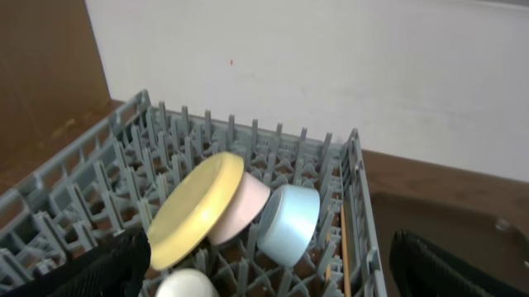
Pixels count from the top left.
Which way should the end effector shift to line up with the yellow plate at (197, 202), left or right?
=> Left
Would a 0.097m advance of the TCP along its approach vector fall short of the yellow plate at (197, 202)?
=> Yep
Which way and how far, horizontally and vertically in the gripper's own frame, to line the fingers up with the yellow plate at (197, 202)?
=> Left: 0.083m, then down: 0.127m
